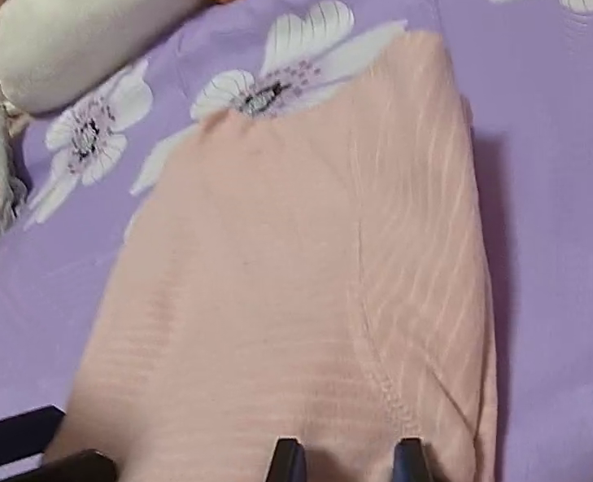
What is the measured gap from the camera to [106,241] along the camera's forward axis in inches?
14.43

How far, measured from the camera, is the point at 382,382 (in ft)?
0.408

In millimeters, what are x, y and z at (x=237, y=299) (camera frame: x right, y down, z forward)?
(-22, 21, 182)

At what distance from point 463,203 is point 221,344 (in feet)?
0.301

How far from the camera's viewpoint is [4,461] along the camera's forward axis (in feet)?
0.547

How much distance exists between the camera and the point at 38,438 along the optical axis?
17.9 cm

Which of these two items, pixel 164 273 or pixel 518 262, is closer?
pixel 518 262

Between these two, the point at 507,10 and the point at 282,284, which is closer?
the point at 282,284

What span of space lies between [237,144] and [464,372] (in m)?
0.175

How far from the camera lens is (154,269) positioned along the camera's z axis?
22.5cm

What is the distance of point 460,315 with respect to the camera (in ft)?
0.416

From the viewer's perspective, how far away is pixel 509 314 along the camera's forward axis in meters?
0.146

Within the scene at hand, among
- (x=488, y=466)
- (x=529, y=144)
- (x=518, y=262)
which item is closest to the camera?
(x=488, y=466)

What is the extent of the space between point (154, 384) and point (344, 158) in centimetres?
11.4

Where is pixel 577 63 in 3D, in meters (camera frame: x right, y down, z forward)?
(0.145, -0.102, 0.227)

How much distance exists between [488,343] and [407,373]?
0.082 ft

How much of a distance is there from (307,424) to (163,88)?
1.556 ft

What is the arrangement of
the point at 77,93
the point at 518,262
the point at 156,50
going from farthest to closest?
the point at 77,93
the point at 156,50
the point at 518,262

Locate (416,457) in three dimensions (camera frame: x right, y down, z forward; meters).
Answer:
(0.026, 0.047, 0.100)

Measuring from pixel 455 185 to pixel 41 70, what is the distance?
60.4 cm

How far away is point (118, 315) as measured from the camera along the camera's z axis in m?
0.218

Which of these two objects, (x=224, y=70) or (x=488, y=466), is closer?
(x=488, y=466)

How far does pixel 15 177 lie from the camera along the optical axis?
68.8cm
